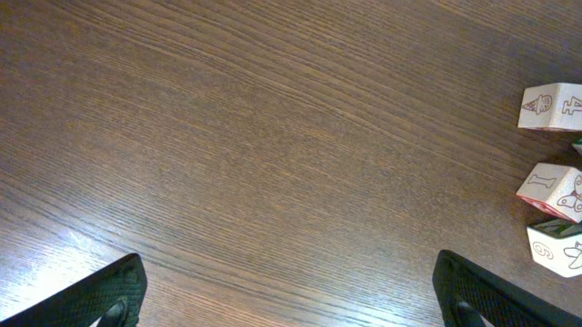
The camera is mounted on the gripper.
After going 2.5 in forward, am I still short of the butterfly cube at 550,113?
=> Yes
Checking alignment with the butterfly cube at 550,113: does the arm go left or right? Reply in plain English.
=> With the gripper as reference, the butterfly cube at 550,113 sits to the right.
